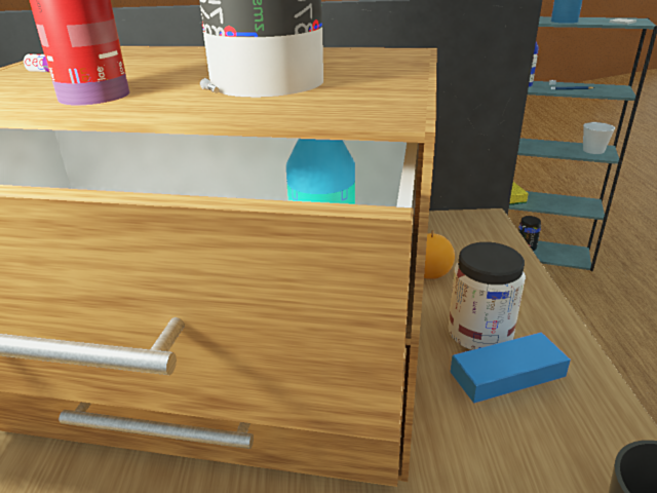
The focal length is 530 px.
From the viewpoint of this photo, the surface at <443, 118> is 32.4 inches away.
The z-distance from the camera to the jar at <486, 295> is 21.7 inches.
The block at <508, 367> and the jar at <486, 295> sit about 3.0 inches from each other.
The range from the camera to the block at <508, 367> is 21.2 inches.
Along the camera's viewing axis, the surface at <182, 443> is 18.4 inches out.
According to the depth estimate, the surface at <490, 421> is 20.2 inches from the camera.
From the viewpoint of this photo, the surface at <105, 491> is 18.0 inches away.
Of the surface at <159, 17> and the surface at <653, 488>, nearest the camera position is the surface at <653, 488>.
